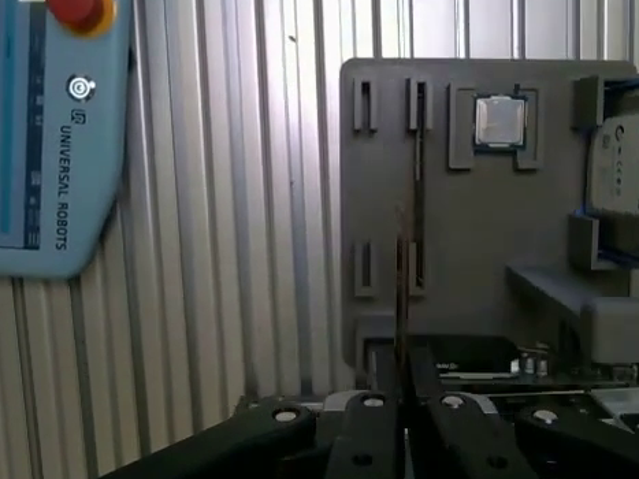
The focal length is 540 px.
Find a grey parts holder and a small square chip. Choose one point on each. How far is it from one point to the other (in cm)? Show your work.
Grey parts holder: at (471, 236), depth ≈ 37.6 cm
Small square chip: at (500, 122), depth ≈ 35.8 cm
Difference across the image ≈ 7.8 cm
Depth difference = 37.6 - 35.8 = 1.8 cm
Total distance = sqrt(difference across the image^2 + depth difference^2) = sqrt(7.8^2 + 1.8^2) = 8.0 cm
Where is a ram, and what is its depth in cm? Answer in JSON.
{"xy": [419, 182], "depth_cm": 36.8}
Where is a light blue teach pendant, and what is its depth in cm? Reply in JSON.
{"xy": [21, 86], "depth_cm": 33.4}
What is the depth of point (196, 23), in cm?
36.3
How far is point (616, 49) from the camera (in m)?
0.375
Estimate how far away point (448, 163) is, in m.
0.364
